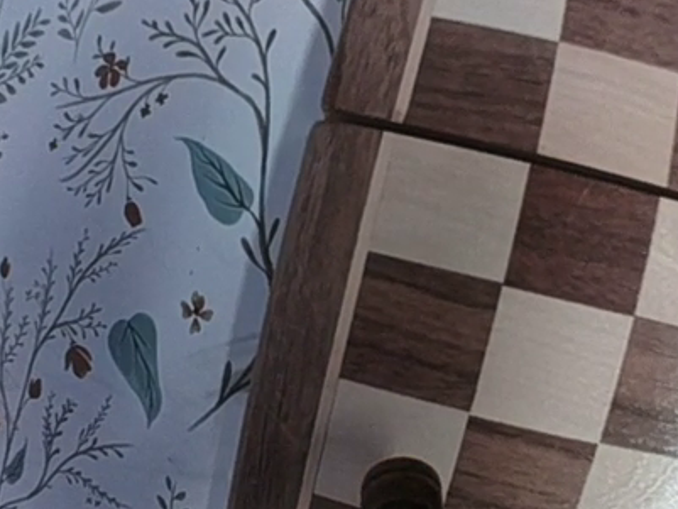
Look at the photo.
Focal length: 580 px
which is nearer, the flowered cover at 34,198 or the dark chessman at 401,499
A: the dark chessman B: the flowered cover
A
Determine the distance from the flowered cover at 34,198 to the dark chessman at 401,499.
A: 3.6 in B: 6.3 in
B
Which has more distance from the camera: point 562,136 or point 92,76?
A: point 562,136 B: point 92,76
B
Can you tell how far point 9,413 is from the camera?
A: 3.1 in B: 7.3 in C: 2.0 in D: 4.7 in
B
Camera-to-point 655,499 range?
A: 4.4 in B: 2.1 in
A
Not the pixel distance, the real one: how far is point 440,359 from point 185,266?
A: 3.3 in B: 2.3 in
A
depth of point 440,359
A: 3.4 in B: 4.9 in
B
